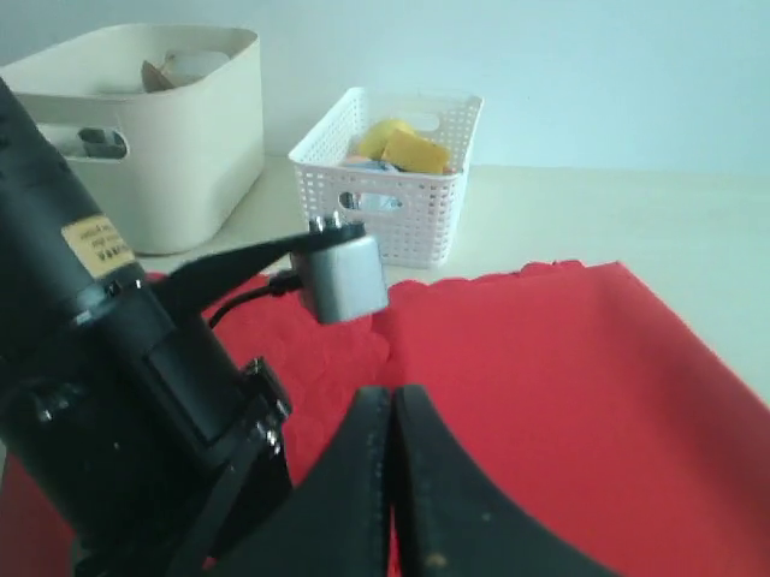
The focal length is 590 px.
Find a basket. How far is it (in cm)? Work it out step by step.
Pixel: (410, 210)
Edge pixels: (291, 152), (465, 186)
Span in pixels = √((465 - 291)² + (186 - 152)²) = 177 px
Physical span ≈ 15.0 cm
Distance = focal length · physical span / span in pixels = 590 · 15.0 / 177 = 50.0 cm
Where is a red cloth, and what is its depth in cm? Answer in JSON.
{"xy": [573, 385], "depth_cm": 38.7}
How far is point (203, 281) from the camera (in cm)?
19.1
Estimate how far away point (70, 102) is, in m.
0.444
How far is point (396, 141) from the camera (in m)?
0.599
